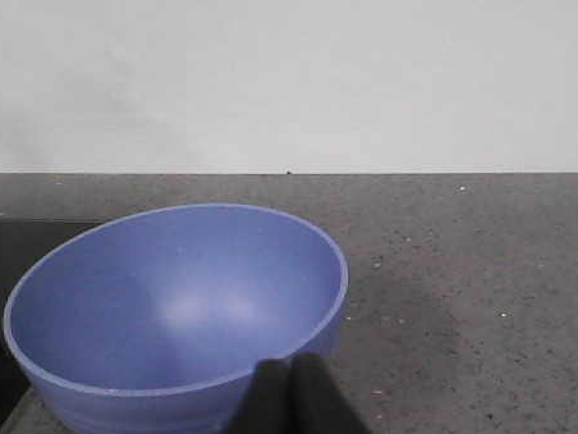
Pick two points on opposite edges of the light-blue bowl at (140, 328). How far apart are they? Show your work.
True size ~ 14.7 cm
Edge pixels: (54, 411), (295, 217)
Apparent size = sqrt((295 - 54)**2 + (411 - 217)**2) = 309 px
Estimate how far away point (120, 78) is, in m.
0.544
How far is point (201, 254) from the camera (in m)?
0.347
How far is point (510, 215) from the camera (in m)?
0.468
